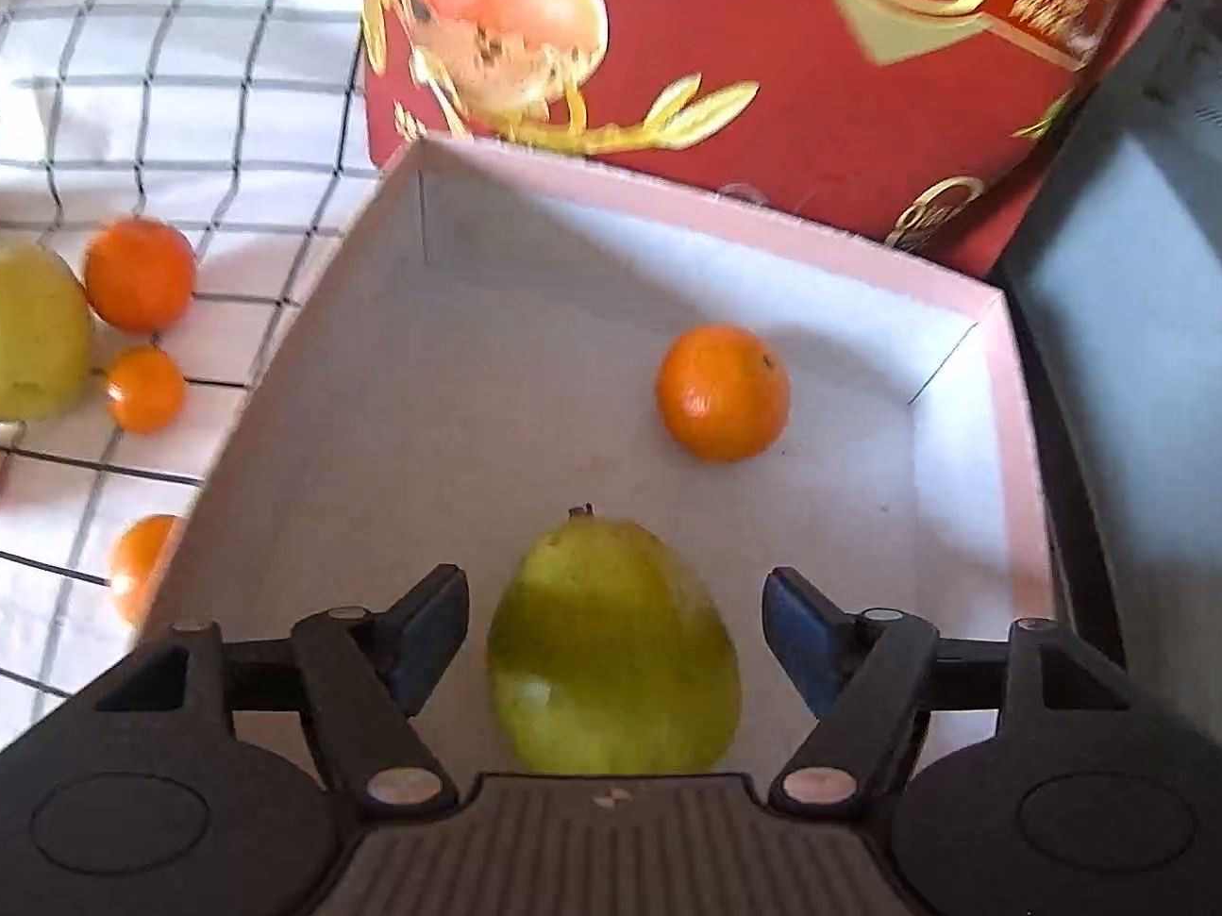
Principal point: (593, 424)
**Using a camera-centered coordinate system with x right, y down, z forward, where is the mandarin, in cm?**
[3.4, -0.5, 20.5]

